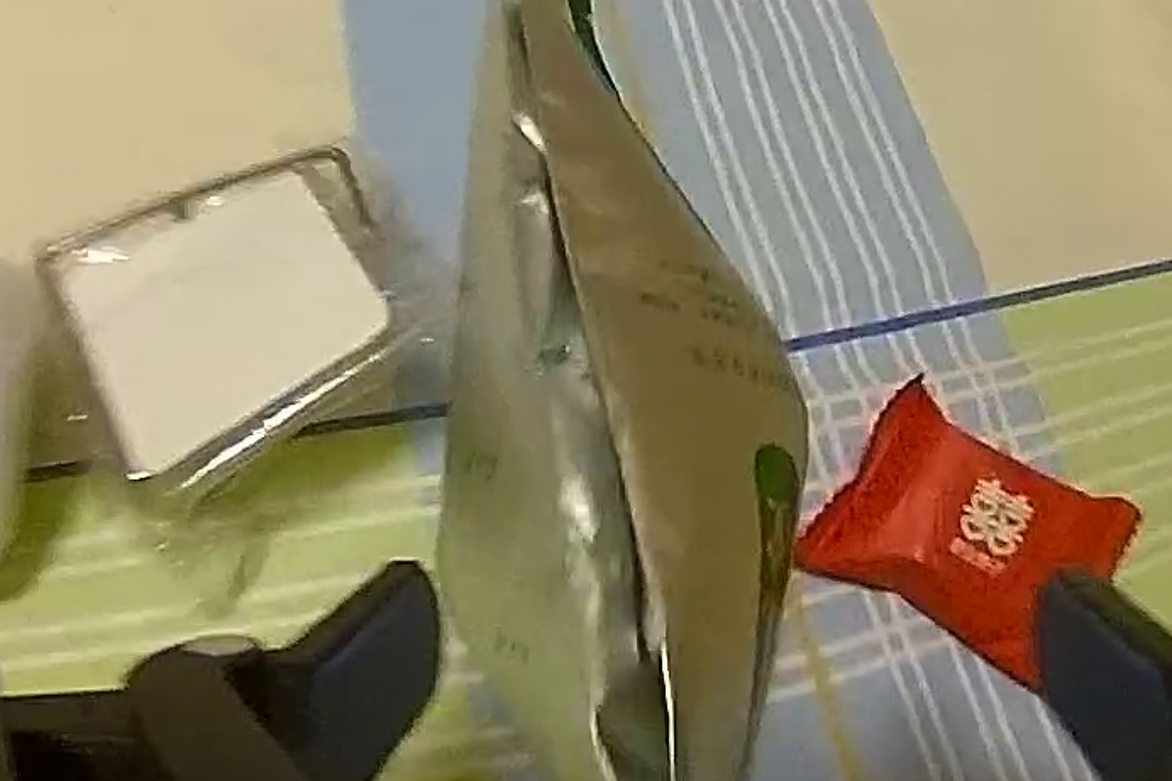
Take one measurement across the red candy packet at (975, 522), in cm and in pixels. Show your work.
True size ~ 3.8 cm
Endpoints: (922, 616), (1013, 457)
Size in pixels = sqrt((1013 - 922)**2 + (616 - 457)**2) = 183 px
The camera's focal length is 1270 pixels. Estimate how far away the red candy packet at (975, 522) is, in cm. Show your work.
Distance from the camera = focal length * true size / size in pixels = 1270 * 3.8 / 183 = 26.4 cm
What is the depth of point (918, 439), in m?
0.261
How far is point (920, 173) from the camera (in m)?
0.325
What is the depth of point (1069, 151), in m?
0.343
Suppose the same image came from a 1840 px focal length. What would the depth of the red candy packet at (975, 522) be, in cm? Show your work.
Distance from the camera = focal length * true size / size in pixels = 1840 * 3.8 / 183 = 38.2 cm
